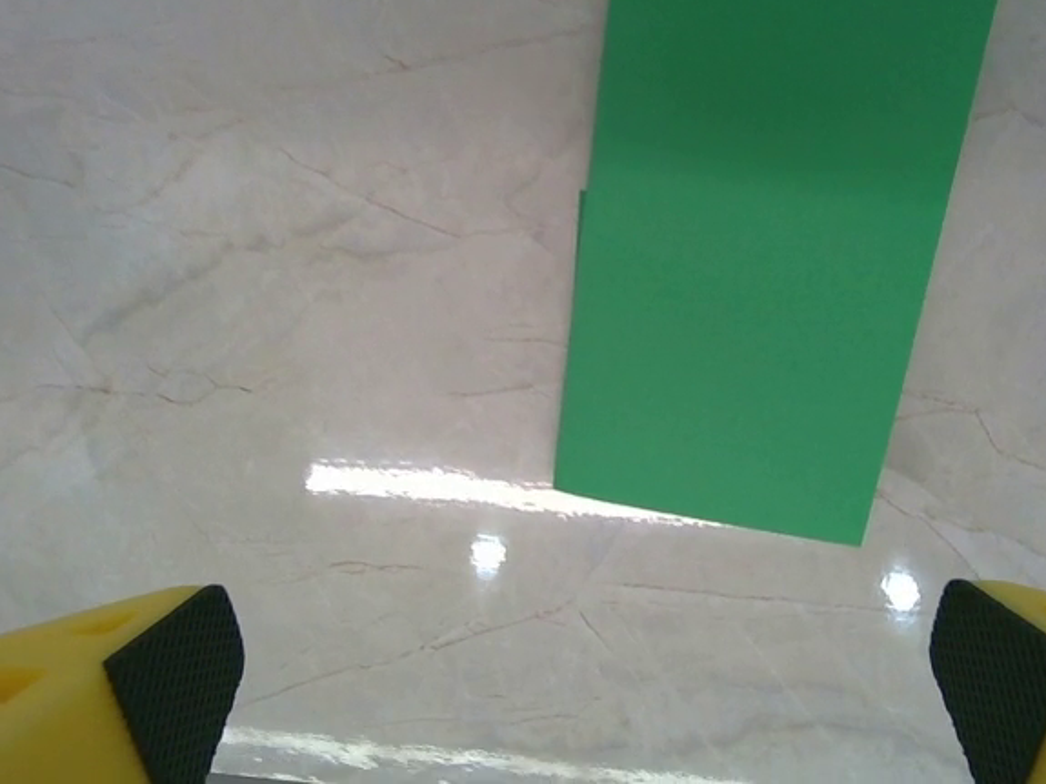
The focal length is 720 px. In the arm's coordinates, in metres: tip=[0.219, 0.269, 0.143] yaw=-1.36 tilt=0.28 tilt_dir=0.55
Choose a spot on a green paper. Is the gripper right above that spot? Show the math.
Green paper: pixel (794, 55)
Where the gripper would land: (623, 382)
Gap right in the image ≈ 0.047 m
Gap up in the image ≈ 0.093 m
Image right, in the arm's axes = (cos(yaw), sin(yaw)) = (cos(-1.36), sin(-1.36)) = (0.209, -0.978)
Image up, in the arm's axes = (-sin(yaw), cos(yaw)) = (0.978, 0.209)
Move = gap right · image right + gap up · image up = 0.047 · (0.209, -0.978) + 0.093 · (0.978, 0.209) = (0.101, -0.027) m
Goal = tip + move = (0.219, 0.269) + (0.101, -0.027) = (0.320, 0.242) m
Length of the move = √(0.101² + (-0.027)²) = 0.105 m
Lined up (within 0.02 m)? 0.105 ≥ 0.02, so no
